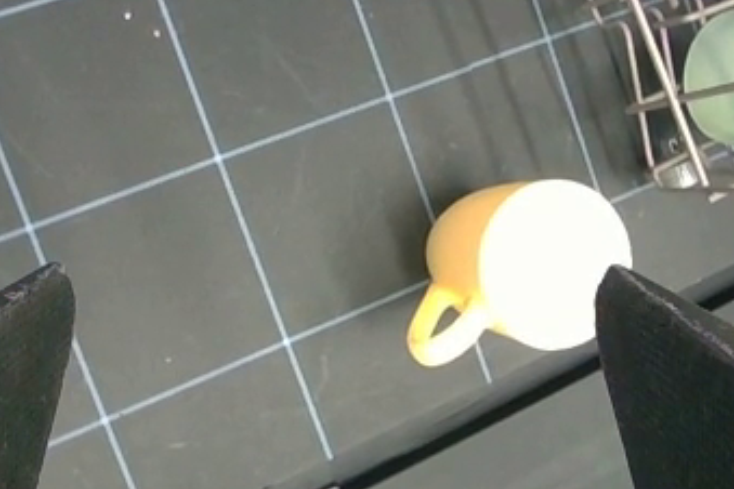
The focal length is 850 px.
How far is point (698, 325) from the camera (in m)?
0.115
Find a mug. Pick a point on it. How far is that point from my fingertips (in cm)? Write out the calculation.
Where the fingertips would meet: at (334, 288), depth ~ 14.9 cm
Mug: at (520, 254), depth ~ 40.0 cm
Ahead = object depth - fingertip depth = 40.0 - 14.9 = 25.1 cm
Right of the fingertips ~ 8.2 cm
Down from the fingertips ~ 1.5 cm
Distance = sqrt(ahead**2 + right**2 + down**2) = sqrt(25.1**2 + 8.2**2 + 1.5**2) = 26.4 cm
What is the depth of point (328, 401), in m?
0.480
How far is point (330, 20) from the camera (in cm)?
48.3
